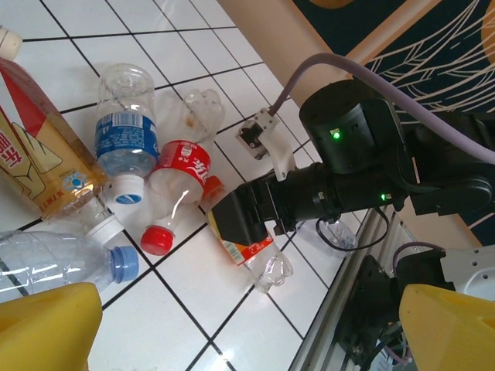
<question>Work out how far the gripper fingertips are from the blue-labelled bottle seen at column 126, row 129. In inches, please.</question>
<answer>10.5 inches.</answer>
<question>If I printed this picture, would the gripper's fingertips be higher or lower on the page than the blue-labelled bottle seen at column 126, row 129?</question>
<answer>Lower.</answer>
